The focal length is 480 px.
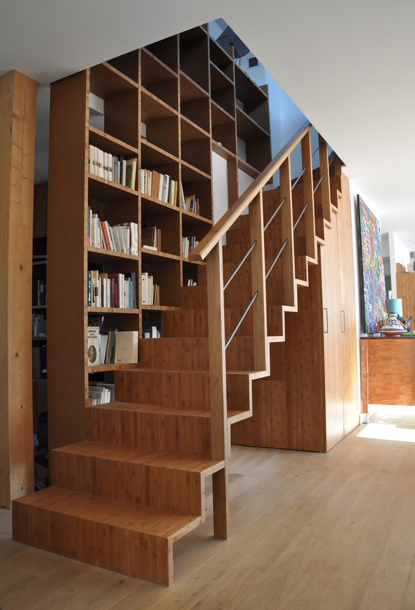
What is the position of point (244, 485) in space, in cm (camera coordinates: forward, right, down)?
(312, 24, 117)

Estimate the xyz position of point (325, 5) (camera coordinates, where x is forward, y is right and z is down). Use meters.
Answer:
(2.54, 0.62, -1.58)

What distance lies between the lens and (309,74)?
3258 mm

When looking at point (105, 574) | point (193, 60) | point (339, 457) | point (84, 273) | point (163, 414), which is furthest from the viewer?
point (193, 60)

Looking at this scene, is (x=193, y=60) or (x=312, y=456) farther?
(x=193, y=60)

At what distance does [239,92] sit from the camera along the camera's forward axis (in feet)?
19.3

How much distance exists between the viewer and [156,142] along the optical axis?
425 cm

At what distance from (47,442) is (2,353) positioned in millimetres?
876

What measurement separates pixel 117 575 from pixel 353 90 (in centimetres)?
335

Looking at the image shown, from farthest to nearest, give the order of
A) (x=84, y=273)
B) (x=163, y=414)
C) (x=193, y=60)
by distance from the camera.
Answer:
(x=193, y=60) → (x=84, y=273) → (x=163, y=414)

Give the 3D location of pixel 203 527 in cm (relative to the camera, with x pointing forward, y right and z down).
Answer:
(248, -2, 115)

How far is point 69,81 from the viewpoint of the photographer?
319 cm

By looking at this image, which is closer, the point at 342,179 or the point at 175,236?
the point at 175,236

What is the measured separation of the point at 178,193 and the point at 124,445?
2.27 m

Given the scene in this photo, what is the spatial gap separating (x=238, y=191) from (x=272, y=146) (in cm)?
120

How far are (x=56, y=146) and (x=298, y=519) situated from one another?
275 cm

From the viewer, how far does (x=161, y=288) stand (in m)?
4.11

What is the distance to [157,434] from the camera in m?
2.60

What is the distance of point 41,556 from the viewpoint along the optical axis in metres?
2.21

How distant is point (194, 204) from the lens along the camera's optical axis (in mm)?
4590

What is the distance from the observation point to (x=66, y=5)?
8.00ft

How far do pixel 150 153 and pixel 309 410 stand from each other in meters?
2.46

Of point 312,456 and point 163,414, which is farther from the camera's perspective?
point 312,456
